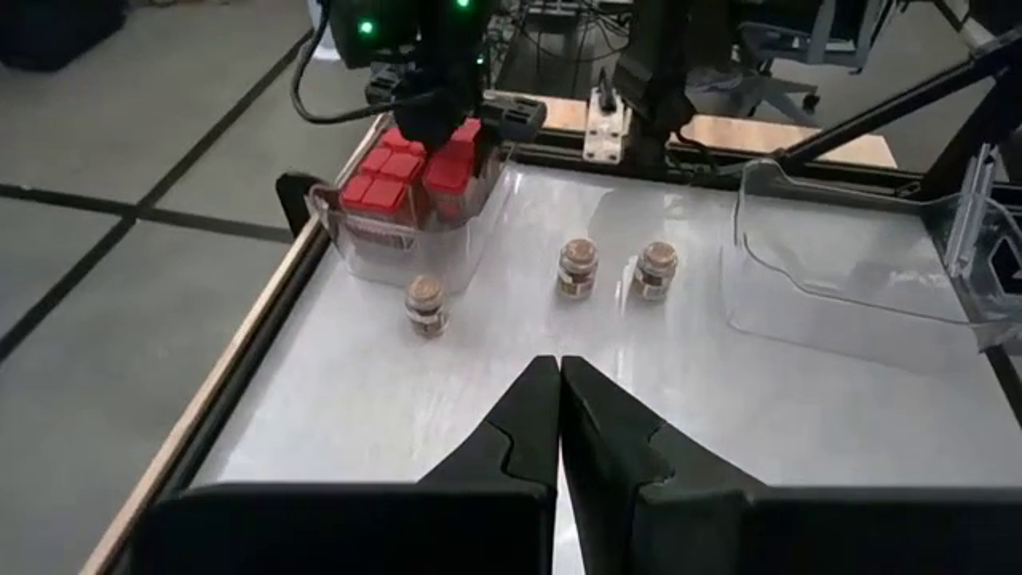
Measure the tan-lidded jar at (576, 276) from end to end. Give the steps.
Actual span ≈ 6.6 cm
Edges: (573, 298), (582, 238)
Apparent span = √((582 − 573)² + (298 − 238)²) = 61 px
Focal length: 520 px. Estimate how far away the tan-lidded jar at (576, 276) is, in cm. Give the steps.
Distance from the camera = focal length × actual span / apparent span = 520 × 6.6 / 61 = 56.3 cm
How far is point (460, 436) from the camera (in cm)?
46.6
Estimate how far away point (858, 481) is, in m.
0.442
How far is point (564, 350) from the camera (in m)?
0.526
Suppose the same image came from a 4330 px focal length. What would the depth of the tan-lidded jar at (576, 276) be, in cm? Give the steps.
Distance from the camera = focal length × actual span / apparent span = 4330 × 6.6 / 61 = 468.5 cm
